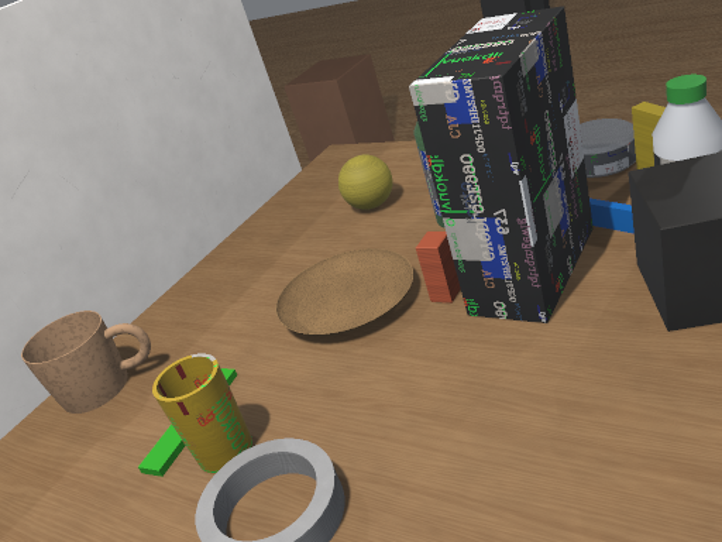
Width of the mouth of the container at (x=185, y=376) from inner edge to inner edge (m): 0.046
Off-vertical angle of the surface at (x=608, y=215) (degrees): 1
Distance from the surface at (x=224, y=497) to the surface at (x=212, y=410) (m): 0.064
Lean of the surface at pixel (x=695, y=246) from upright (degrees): 0
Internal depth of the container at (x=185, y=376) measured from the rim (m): 0.079
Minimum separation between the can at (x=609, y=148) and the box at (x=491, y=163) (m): 0.102
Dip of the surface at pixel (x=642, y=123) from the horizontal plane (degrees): 90
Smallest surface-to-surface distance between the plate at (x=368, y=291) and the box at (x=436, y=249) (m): 0.017
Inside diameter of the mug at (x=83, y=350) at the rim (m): 0.076
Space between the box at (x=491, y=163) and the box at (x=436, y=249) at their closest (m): 0.022
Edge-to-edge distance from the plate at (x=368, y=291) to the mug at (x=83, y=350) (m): 0.125
